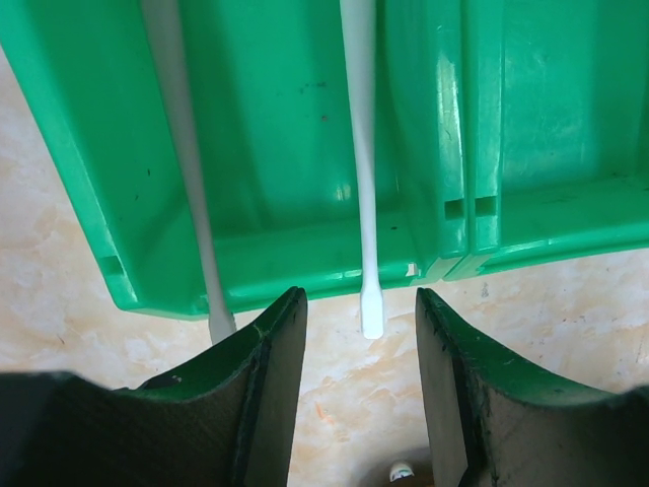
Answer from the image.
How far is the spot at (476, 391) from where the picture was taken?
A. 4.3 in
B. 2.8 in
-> B. 2.8 in
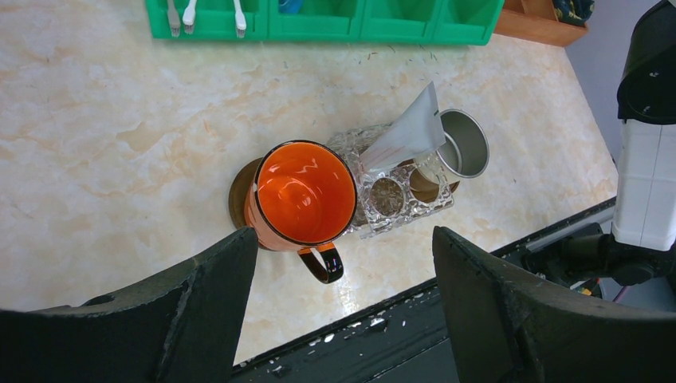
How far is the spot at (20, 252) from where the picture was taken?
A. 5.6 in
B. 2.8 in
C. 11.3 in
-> C. 11.3 in
